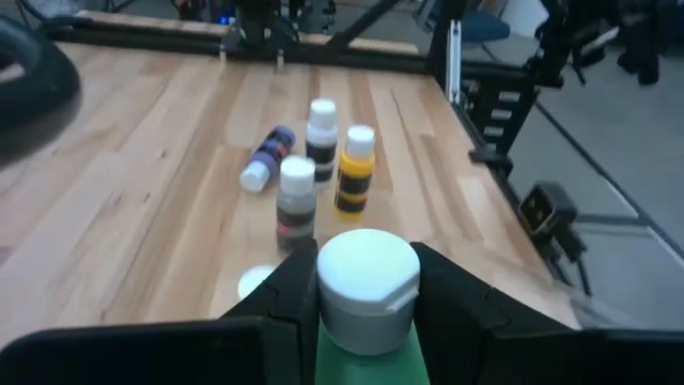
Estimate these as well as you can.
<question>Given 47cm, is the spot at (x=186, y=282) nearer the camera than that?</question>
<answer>yep</answer>
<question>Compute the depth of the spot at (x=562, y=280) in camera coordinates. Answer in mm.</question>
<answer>340mm</answer>
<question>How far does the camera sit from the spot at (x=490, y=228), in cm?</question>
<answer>38.6cm</answer>
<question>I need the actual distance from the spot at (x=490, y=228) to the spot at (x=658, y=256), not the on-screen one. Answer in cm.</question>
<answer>173.0cm</answer>
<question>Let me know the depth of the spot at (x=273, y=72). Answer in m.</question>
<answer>0.631m</answer>
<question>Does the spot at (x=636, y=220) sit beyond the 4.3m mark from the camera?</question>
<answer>nope</answer>
